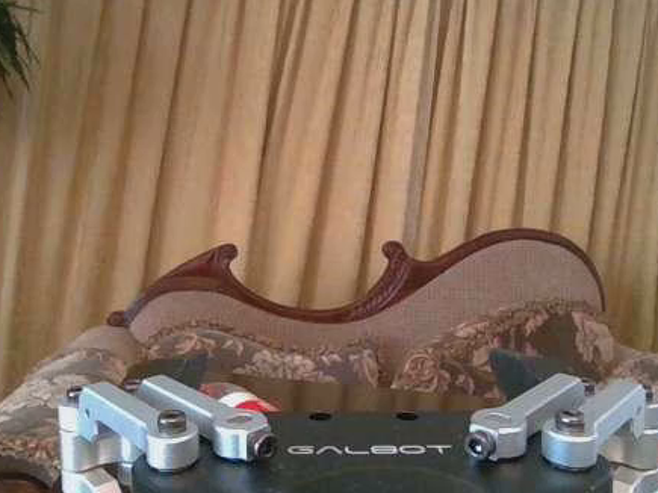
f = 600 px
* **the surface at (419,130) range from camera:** 2.55 meters
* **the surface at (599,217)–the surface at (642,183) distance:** 0.27 meters
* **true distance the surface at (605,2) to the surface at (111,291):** 2.54 meters
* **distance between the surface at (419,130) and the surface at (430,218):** 0.39 meters
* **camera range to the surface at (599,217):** 2.75 meters
